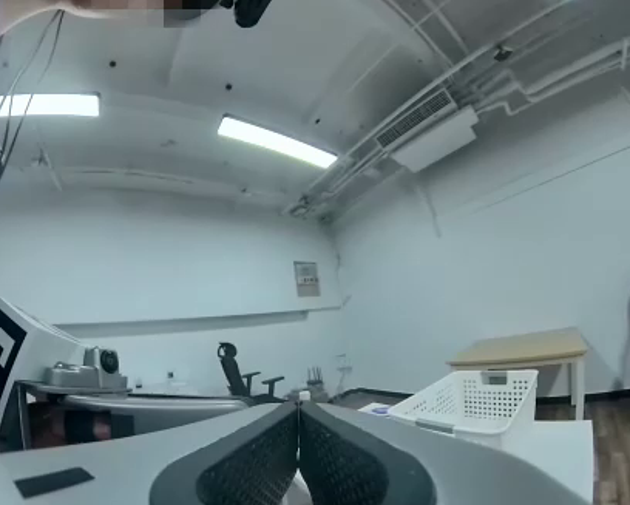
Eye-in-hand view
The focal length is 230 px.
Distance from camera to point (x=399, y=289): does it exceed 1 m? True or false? true
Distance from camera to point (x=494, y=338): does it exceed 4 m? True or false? false
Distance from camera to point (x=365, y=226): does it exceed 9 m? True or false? false
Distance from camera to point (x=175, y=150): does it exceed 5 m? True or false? false
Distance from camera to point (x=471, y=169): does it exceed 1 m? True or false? true
